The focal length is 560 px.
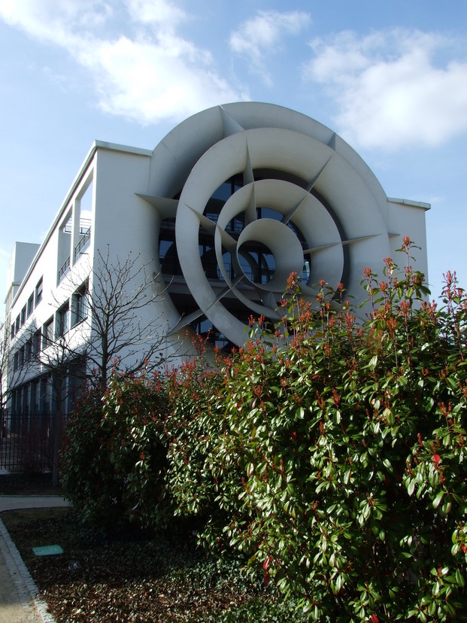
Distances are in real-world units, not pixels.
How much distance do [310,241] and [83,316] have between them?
11857mm

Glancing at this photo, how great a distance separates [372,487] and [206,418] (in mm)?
2494

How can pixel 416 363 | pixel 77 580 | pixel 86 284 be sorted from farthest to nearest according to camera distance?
pixel 86 284 > pixel 77 580 > pixel 416 363

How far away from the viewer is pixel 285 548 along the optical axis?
4.39m

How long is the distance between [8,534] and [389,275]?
27.2ft

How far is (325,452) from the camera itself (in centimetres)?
405

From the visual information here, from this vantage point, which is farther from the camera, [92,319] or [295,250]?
[295,250]

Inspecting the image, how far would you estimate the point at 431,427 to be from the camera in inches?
151

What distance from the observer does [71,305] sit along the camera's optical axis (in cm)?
2611

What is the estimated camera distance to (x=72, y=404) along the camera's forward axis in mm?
10053

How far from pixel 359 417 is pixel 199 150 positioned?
23.7 meters

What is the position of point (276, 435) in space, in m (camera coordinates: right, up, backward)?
(0.33, -0.96, -4.33)

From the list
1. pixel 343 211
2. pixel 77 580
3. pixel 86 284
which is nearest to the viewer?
pixel 77 580

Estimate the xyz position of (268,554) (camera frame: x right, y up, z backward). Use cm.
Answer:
(30, -205, -466)

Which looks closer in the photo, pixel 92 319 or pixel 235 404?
pixel 235 404

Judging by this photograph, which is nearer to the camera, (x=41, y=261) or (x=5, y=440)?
(x=5, y=440)

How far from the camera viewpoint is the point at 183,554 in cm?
698

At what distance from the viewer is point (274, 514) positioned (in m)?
4.51

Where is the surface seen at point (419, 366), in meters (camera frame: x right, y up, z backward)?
(1.25, -0.37, -3.79)

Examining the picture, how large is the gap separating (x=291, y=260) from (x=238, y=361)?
21.2 metres

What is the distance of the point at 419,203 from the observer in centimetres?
3196

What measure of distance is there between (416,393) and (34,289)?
41970mm

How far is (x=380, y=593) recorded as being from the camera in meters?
4.00
